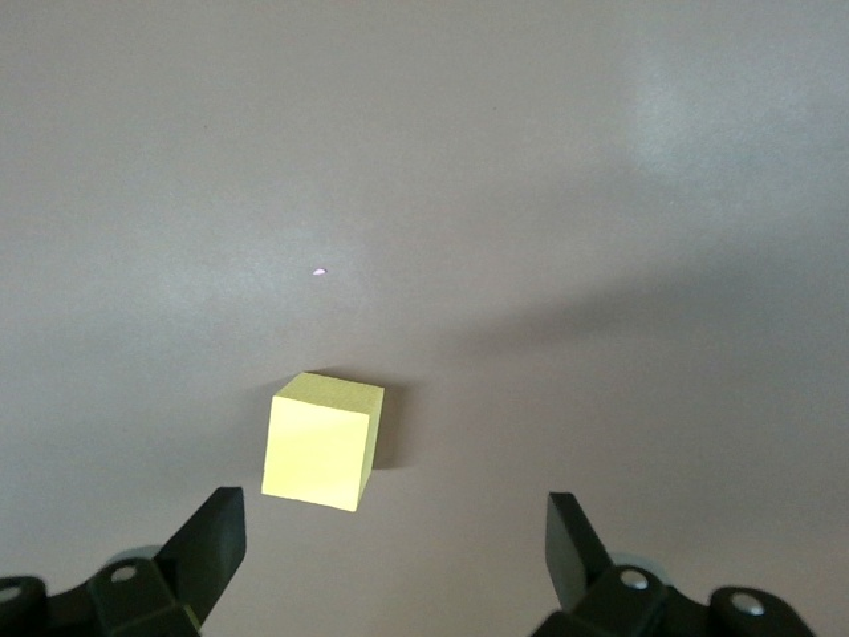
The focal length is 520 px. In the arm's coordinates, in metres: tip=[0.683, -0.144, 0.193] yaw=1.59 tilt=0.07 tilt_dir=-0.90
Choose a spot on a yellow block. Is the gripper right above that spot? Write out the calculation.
Yellow block: at (323, 424)
Spot straight below the gripper: (430, 376)
Error right in the picture ≈ -0.060 m
Error up in the picture ≈ -0.015 m
Picture right, in the arm's axes = (cos(yaw), sin(yaw)) = (cos(1.59), sin(1.59)) = (-0.019, 1.000)
Picture up, in the arm's axes = (-sin(yaw), cos(yaw)) = (-1.000, -0.019)
Move = error right * picture right + error up * picture up = -0.060 * (-0.019, 1.000) + (-0.015) * (-1.000, -0.019) = (0.016, -0.060) m
New position = tip + move = (0.683, -0.144) + (0.016, -0.060) = (0.699, -0.204) m
Length of the move = sqrt(0.016^2 + (-0.060)^2) = 0.062 m
Lined up (within 0.02 m)? 0.062 >= 0.02, so no
